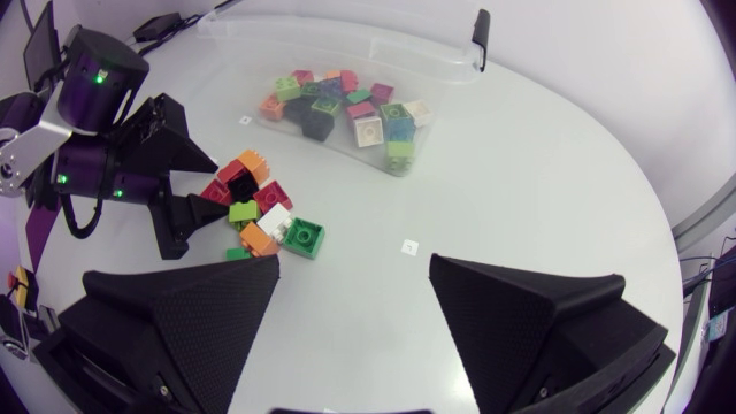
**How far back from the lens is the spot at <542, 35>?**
359 millimetres

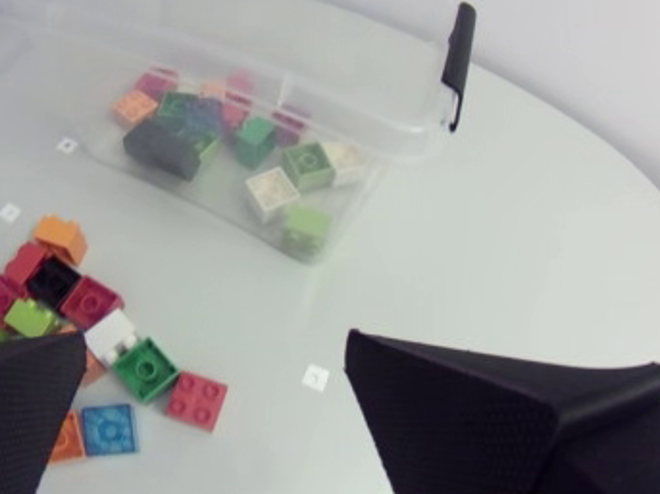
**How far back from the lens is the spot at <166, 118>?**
246 millimetres

